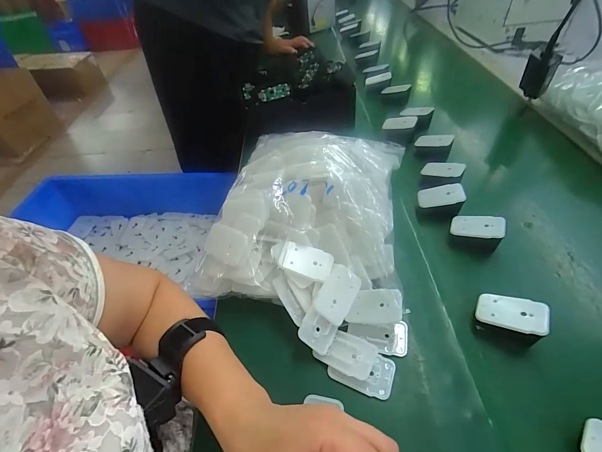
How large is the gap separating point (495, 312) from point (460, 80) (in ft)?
3.551

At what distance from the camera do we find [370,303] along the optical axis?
377 millimetres

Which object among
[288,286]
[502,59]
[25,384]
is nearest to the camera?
[25,384]

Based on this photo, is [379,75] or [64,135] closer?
[379,75]

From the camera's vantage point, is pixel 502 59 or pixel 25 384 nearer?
pixel 25 384

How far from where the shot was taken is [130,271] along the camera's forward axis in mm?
322

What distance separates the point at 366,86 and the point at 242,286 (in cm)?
67.3

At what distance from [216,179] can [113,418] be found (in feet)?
2.117

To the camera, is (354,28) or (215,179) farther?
(354,28)

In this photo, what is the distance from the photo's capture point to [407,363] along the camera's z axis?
1.145 ft

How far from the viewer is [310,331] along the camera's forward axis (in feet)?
1.176

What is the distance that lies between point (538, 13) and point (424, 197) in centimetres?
69.6

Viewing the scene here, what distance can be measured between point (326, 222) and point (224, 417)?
0.886 feet

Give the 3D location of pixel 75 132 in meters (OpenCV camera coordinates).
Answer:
(-1.422, -0.587, 1.943)

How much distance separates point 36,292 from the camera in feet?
0.586

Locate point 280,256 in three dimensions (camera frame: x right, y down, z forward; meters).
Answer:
(-0.026, 0.039, 0.392)

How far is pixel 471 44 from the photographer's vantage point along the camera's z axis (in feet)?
3.031

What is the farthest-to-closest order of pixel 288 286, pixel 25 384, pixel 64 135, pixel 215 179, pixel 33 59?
pixel 33 59 → pixel 64 135 → pixel 215 179 → pixel 288 286 → pixel 25 384

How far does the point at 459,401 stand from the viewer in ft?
1.048

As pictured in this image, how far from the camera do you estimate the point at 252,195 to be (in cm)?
42.5

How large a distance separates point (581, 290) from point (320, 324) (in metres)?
0.341

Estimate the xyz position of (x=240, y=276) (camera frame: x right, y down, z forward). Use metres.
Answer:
(-0.077, 0.064, 0.394)

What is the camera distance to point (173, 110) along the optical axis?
76.4cm
